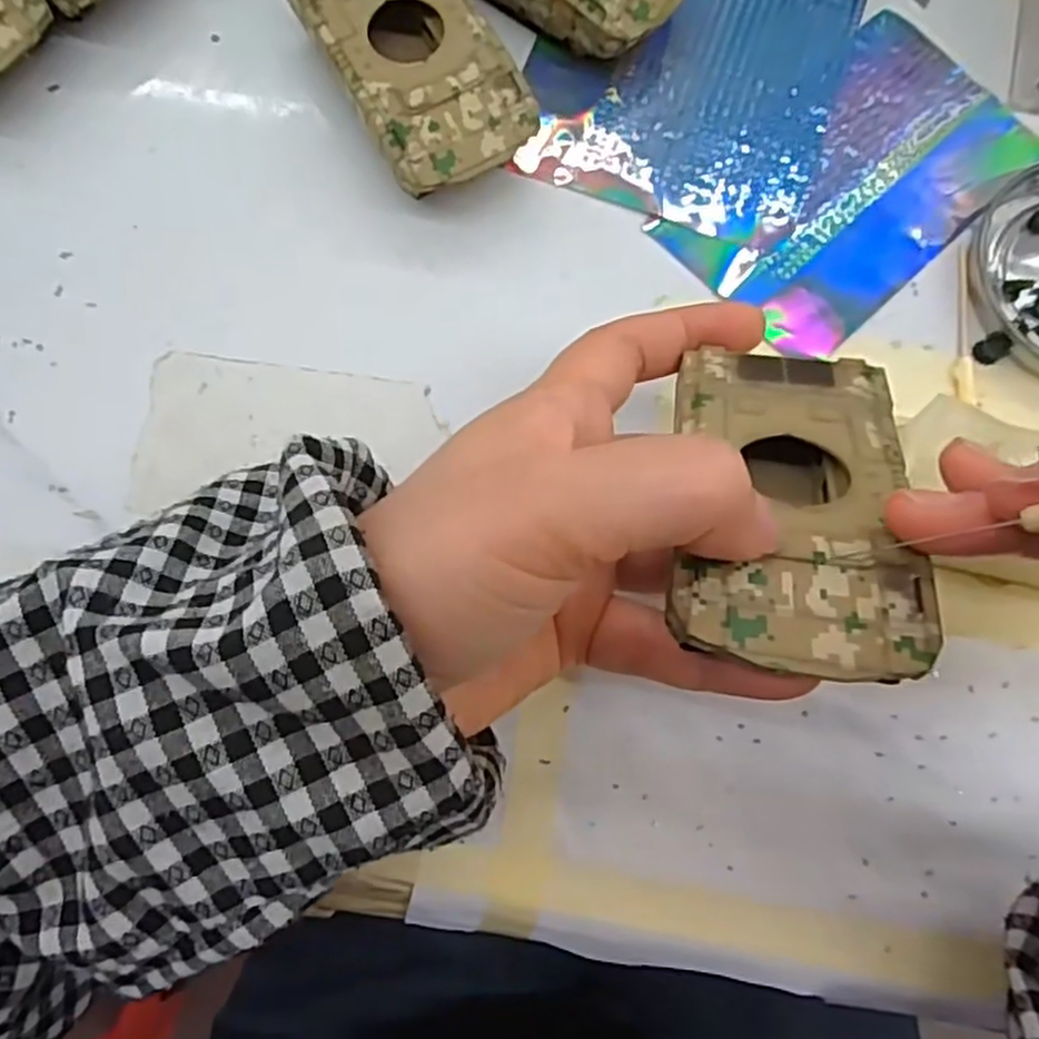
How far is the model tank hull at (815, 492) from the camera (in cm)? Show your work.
Endpoints: (804, 357), (804, 678)
Real span: about 7.2 cm
Span in pixels = 678 - 357 = 321 px
Focal length: about 750 px
Depth = focal length * real span / span in pixels = 750 * 7.2 / 321 = 16.8 cm
